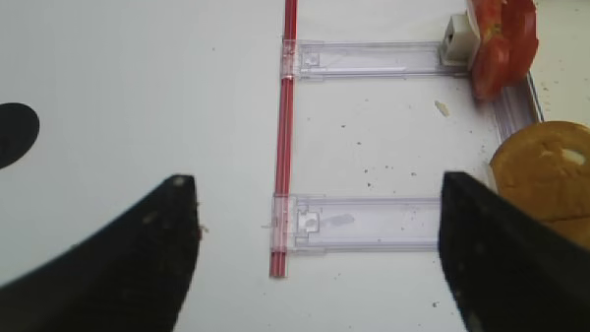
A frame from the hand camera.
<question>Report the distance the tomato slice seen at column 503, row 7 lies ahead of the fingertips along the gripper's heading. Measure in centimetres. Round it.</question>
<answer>25 centimetres ahead.</answer>
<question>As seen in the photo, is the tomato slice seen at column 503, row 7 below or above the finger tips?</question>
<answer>In the photo, the tomato slice seen at column 503, row 7 is above the finger tips.</answer>
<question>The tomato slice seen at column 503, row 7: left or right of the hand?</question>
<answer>Right for the tomato slice seen at column 503, row 7.</answer>
